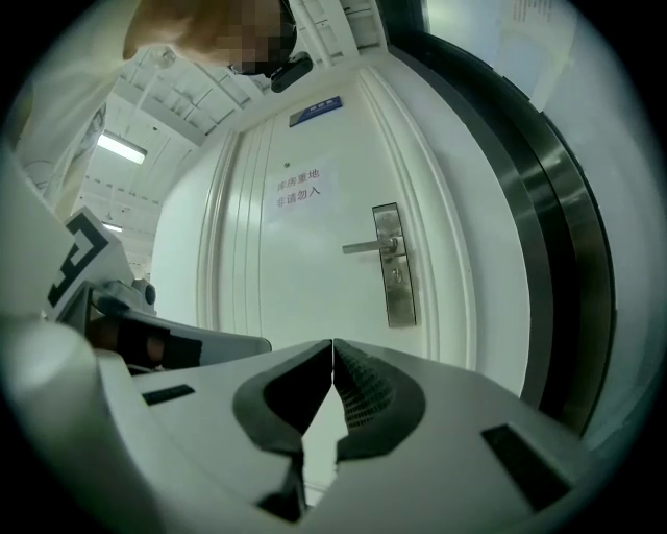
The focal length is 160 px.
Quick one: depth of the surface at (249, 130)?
Looks like 804 millimeters.

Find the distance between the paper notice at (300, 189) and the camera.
Around 543 millimeters.

